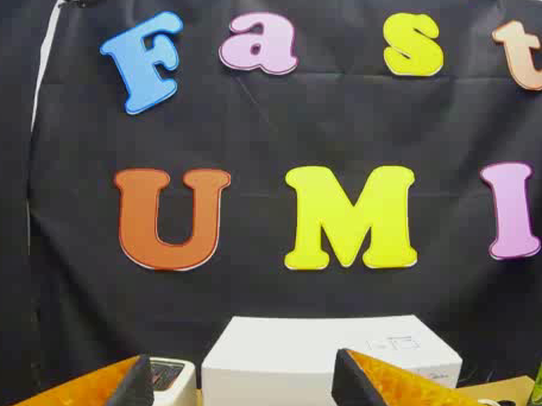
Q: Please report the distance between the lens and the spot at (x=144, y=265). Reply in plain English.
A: Maybe 91.3cm.
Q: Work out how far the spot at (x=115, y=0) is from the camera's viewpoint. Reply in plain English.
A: It's about 98.5cm away.
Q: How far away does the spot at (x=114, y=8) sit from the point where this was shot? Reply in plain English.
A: Close to 98.2cm.
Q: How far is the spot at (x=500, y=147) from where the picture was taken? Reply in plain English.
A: 89.5cm from the camera.
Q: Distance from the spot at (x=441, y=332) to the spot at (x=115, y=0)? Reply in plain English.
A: Straight line: 146.5cm.
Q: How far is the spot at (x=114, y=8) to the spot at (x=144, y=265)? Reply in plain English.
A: Just about 90.2cm.
